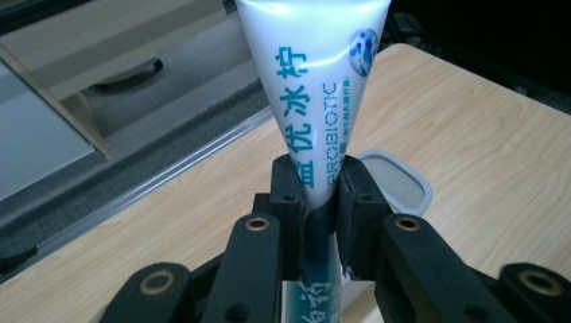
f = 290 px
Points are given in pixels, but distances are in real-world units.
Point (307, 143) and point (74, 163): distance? 157.6 cm.
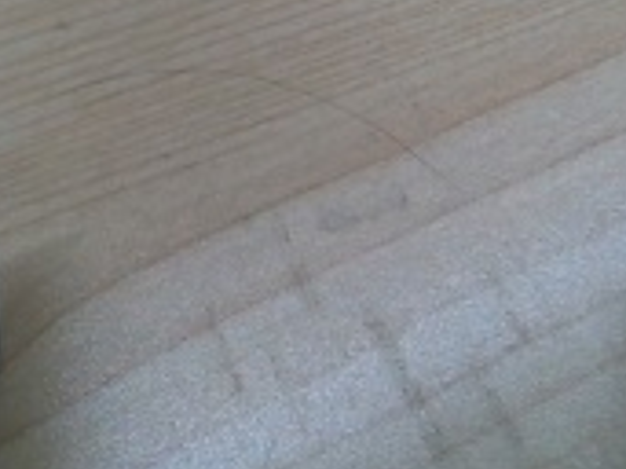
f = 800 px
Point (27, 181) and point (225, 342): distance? 3.6 cm.
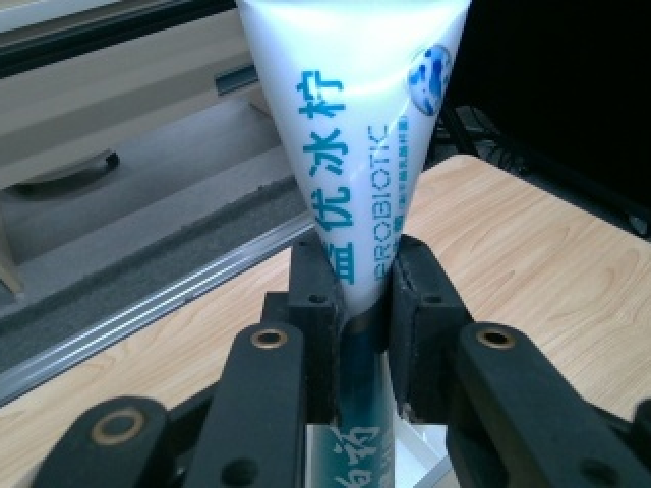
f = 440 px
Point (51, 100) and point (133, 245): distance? 48.0 cm.
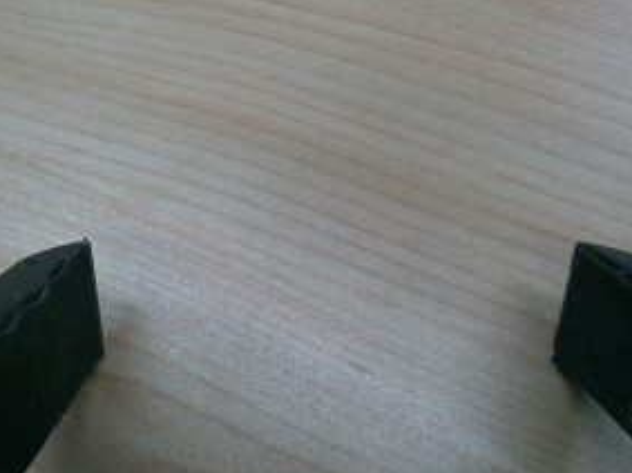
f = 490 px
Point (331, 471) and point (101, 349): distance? 4.9 cm.
